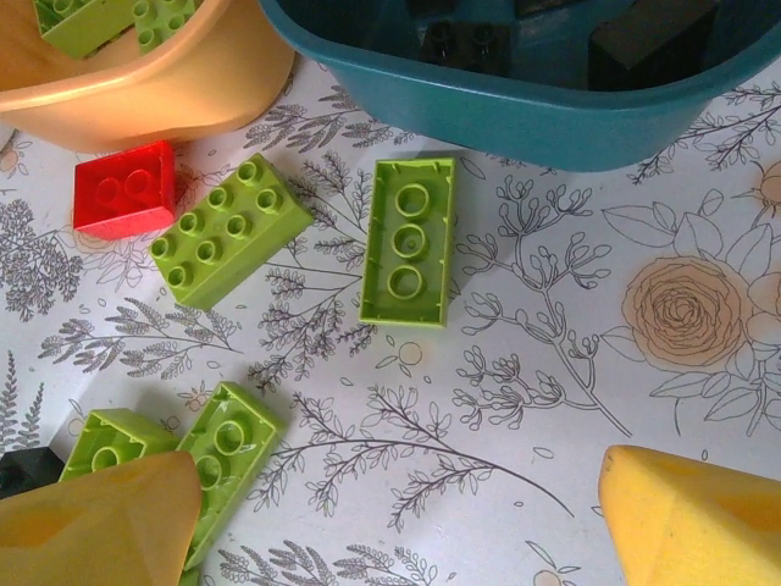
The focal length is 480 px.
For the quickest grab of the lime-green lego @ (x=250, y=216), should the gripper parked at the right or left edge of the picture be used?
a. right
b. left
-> b.
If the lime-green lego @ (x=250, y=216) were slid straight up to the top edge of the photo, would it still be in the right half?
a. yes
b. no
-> b.
